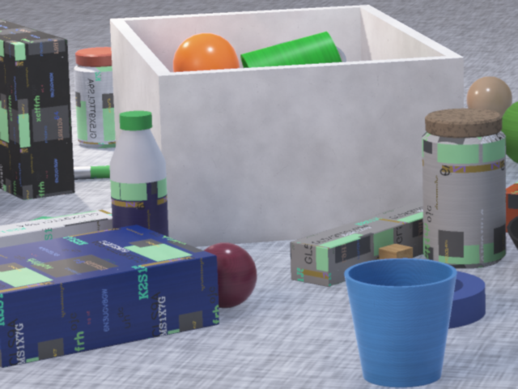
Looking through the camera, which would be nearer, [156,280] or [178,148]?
[156,280]

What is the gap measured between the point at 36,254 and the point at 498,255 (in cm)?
43.7

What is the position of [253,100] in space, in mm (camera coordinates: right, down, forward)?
(-5, -91, 2062)

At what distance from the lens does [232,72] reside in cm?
205.2

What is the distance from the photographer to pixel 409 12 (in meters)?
3.612

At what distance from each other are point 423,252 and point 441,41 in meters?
1.329

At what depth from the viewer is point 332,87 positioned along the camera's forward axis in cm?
207.3

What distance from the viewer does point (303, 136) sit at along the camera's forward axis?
6.819 feet

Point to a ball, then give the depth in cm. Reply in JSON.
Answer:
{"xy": [490, 95], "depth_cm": 261.9}

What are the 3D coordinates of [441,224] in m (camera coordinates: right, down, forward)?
(0.167, 0.028, 1.965)

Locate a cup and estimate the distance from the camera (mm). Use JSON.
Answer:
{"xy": [401, 318], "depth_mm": 1614}

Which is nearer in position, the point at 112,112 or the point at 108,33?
the point at 112,112

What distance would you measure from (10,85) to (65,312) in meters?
0.604

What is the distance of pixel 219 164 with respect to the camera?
206.9 cm

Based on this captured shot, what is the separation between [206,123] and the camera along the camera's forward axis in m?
2.058

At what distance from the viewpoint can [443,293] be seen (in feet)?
5.318

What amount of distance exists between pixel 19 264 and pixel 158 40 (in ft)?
2.230

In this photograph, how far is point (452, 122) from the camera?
194.3 cm

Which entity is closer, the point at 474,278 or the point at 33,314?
the point at 33,314
